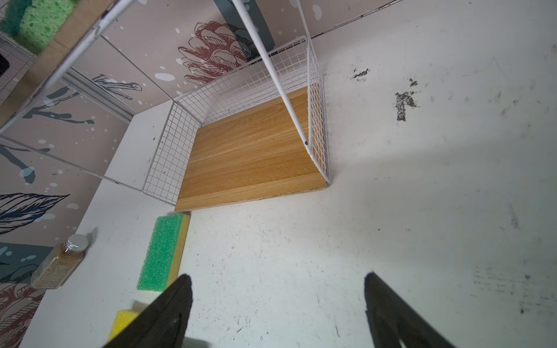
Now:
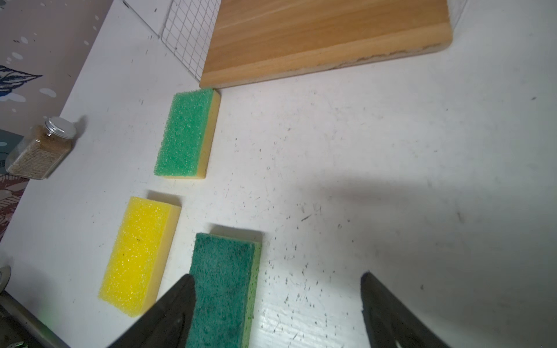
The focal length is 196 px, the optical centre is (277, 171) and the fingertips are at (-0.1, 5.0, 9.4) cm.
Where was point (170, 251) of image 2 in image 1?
out of view
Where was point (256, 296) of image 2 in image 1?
out of view
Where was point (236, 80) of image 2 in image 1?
[198, 206]
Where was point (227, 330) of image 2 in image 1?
out of view
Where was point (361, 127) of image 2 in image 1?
[277, 248]
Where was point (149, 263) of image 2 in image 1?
out of view
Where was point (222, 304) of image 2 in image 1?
out of view
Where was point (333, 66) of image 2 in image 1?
[259, 199]
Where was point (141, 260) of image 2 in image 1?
out of view
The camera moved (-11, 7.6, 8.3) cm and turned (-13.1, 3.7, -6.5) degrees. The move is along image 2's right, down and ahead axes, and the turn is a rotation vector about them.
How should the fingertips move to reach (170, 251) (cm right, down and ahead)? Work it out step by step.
Same point in image 1: out of view, so can't triangulate
Estimated depth: about 24.0 cm
Right of the camera: about -13.2 cm
Down from the camera: about 9.3 cm
Offset = (right, down, depth) - fingertips = (-13.2, 9.3, 24.0) - (-0.1, 5.0, 9.4) = (-13.1, 4.3, 14.6) cm
Between the fingers? no
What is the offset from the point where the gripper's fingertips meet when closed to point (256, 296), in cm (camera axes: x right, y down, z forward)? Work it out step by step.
Same point in image 1: out of view, so can't triangulate
Estimated depth: about 19.0 cm
Right of the camera: about -2.1 cm
Down from the camera: about 11.4 cm
Offset = (right, down, depth) - fingertips = (-2.1, 11.4, 19.0) - (-0.1, 5.0, 9.4) = (-2.0, 6.4, 9.6) cm
Between the fingers? no
